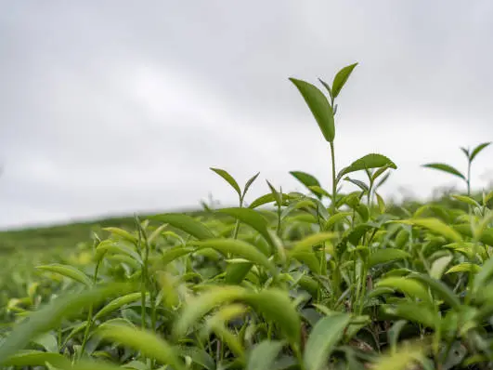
**Question:** Camera-to-green leaf at (258, 300) range? A rough figure will do.
**Answer:** 36 centimeters

**Question:** how far away is the spot at pixel (311, 291) from the camera in this shot
A rough figure will do.
**Answer:** 51 centimeters

**Question:** distance from camera to the plant stem at (332, 179)? A rough figure will do.
**Answer:** 48 centimeters

**Question:** Report the depth difference of the tall tea sprout at (328, 126) with respect to the tea leaf at (142, 343). A rough figure will do.
**Answer:** 11 centimeters

**Question:** Report the depth value at the green stem at (88, 317). A rough figure will do.
**Answer:** 50 centimeters

**Question:** Say how far the tea leaf at (142, 343) is from the green stem at (88, 317). A rough figure will do.
**Answer:** 15 centimeters

